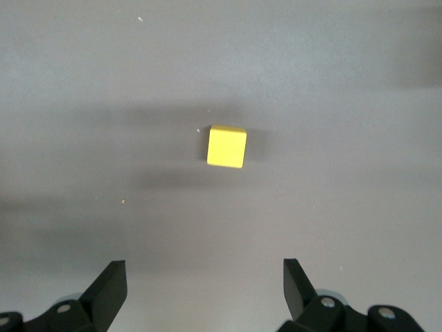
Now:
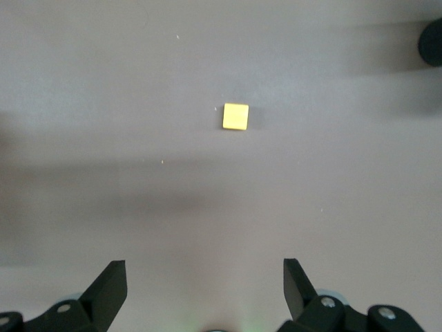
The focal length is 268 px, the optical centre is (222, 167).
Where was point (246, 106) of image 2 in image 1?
[243, 134]
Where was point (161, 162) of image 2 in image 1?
[123, 201]
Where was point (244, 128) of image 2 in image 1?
[240, 165]
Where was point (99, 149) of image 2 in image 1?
[35, 182]
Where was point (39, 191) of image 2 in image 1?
out of view
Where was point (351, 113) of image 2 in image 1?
[395, 142]
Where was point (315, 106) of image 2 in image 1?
[344, 131]
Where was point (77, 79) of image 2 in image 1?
out of view
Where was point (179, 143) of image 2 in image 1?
[147, 177]
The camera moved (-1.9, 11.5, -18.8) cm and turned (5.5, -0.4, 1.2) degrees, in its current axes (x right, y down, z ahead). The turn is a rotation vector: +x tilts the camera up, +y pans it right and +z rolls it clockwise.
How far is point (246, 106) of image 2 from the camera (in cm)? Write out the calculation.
Match in image 1: (243, 134)
Lens distortion: small
With the camera's turn undone = (243, 134) rotated by (-5.5, 0.4, -1.2) degrees = (244, 159)
Shift in y = 159 − 106 = 53 px
Pixels from centre = 159 − 167 = -8 px
Depth = (focal length × move down − pixels from centre × move ahead) ÷ shift = (268 × 11.5 − (-8) × (-18.8)) ÷ 53 = (3082 − 150.4) ÷ 53 = 2931.6 ÷ 53 = 55.3 cm
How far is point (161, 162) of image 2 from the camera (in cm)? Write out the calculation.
Match in image 1: (123, 201)
Lens distortion: small
With the camera's turn undone = (123, 201) rotated by (-5.5, 0.4, -1.2) degrees = (124, 230)
Shift in y = 230 − 162 = 68 px
Pixels from centre = 230 − 167 = 63 px
Depth = (focal length × move down − pixels from centre × move ahead) ÷ shift = (268 × 11.5 − 63 × (-18.8)) ÷ 68 = (3082 − (-1184.4)) ÷ 68 = 4266.4 ÷ 68 = 62.7 cm
